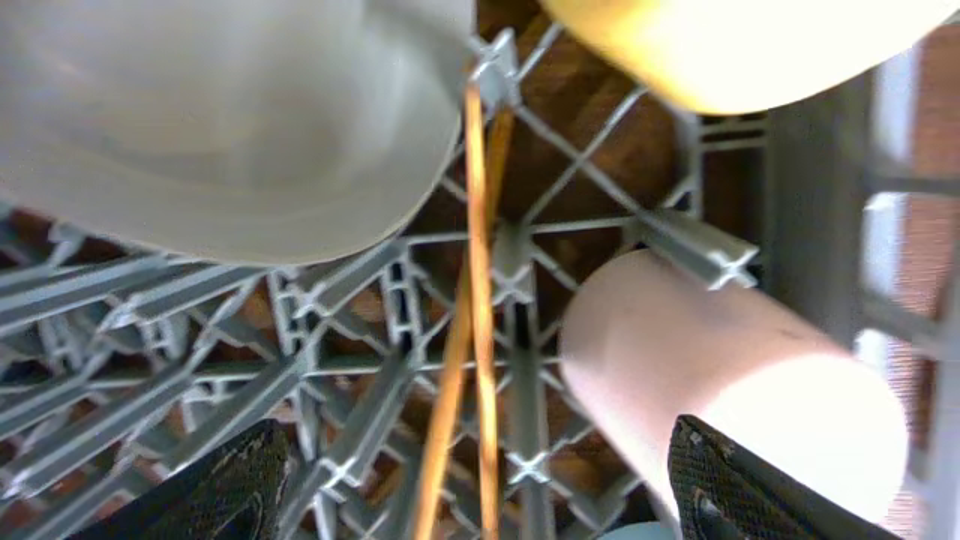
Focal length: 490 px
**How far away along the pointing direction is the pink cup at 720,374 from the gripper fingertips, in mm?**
18mm.

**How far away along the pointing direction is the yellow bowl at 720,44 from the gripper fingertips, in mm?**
37mm.

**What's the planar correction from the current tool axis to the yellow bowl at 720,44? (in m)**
0.049m right, 0.070m up.

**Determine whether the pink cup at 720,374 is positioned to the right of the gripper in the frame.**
Yes.

